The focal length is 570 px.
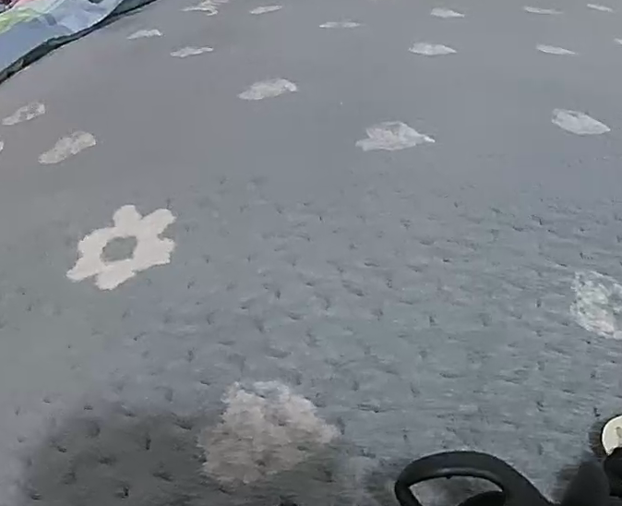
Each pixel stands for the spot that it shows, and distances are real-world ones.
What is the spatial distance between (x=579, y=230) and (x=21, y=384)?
0.234m

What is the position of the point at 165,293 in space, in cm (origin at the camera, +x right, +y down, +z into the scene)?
(-5.6, 1.3, 21.4)

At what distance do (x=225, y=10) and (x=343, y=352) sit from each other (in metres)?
0.597

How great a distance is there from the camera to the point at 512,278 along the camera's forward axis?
20.9 cm

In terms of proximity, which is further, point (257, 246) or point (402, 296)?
point (257, 246)

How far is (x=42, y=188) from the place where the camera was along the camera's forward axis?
0.305 meters

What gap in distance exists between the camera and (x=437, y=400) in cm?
16.2

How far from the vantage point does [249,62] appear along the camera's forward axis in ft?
1.498

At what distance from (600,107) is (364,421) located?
321 mm

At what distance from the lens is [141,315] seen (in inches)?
8.06

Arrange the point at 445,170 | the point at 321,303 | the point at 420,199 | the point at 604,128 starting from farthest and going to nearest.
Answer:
the point at 604,128, the point at 445,170, the point at 420,199, the point at 321,303

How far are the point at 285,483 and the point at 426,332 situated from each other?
0.238ft

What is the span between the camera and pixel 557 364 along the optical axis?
171 millimetres

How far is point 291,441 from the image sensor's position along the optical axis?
15.3 centimetres

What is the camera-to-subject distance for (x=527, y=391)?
0.162 meters

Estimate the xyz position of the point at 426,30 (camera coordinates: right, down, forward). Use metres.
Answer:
(0.102, -0.226, 0.534)

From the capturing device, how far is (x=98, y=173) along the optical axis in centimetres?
31.0

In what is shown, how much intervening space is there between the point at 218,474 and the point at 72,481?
0.152 feet

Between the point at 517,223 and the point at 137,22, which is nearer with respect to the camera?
the point at 517,223

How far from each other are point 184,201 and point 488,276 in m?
0.146

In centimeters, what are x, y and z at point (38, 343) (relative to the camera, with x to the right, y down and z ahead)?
(-10.4, 2.8, 19.7)

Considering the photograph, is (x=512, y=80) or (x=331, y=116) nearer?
(x=331, y=116)

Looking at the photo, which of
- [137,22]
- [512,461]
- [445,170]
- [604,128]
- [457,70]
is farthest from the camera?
[137,22]
